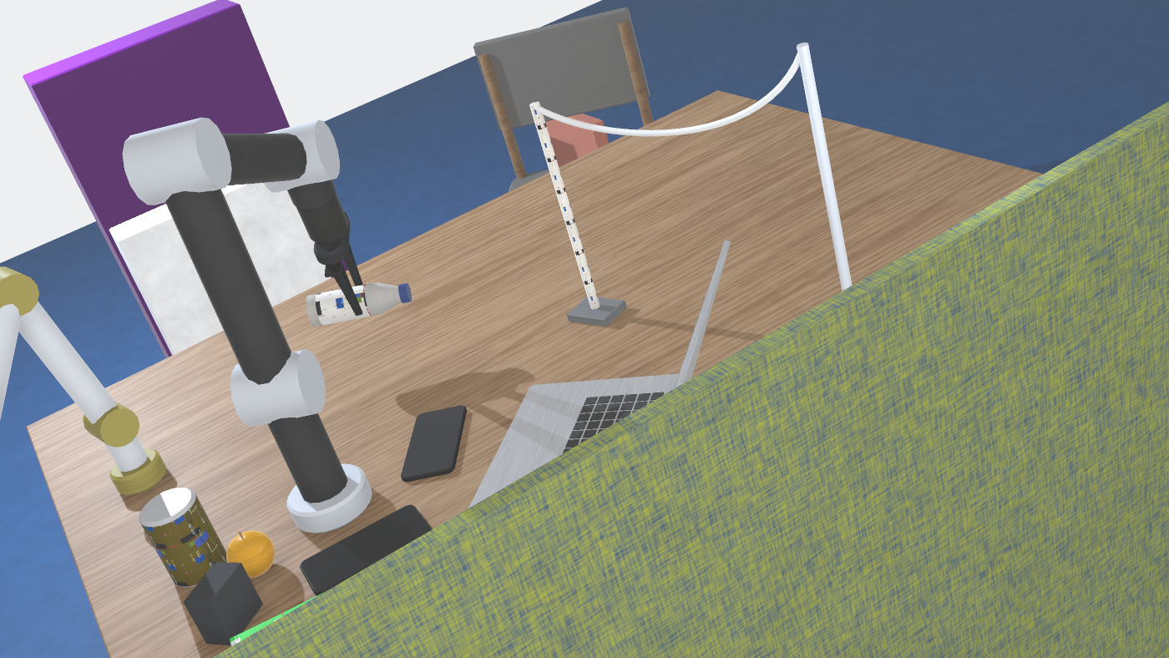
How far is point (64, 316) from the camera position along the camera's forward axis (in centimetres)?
470.7

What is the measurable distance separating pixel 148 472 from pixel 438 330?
49.6 cm

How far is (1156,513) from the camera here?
4.794ft

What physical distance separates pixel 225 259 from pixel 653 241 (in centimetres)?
83.6

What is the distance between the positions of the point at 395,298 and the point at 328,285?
1.420ft

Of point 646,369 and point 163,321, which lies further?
point 163,321

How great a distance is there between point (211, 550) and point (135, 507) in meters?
0.276

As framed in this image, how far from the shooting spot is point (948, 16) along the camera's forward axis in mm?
4963

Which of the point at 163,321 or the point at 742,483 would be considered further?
the point at 163,321

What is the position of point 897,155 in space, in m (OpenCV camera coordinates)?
(0.536, -0.297, 2.116)

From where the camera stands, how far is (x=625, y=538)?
3.440 feet

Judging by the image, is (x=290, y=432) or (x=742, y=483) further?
(x=290, y=432)

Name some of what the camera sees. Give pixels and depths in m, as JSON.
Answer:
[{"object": "box", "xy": [223, 603], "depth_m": 1.443}]

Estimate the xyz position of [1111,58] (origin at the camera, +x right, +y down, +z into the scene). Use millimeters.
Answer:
(1791, -917, 4191)

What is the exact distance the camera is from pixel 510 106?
3.322 meters

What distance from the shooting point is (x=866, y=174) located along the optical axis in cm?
208.4

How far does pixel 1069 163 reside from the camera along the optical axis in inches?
47.58

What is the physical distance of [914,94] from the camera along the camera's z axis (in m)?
4.374
